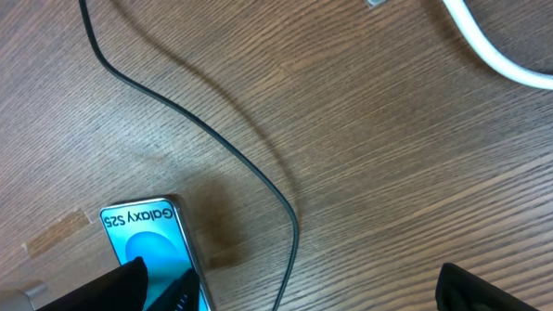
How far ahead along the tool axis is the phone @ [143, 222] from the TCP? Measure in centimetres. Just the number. 12.9
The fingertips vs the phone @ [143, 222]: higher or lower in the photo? lower
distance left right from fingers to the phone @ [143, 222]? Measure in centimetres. 12.1 to the left
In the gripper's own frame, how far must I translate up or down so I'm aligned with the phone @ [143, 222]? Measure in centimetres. 7.1 down
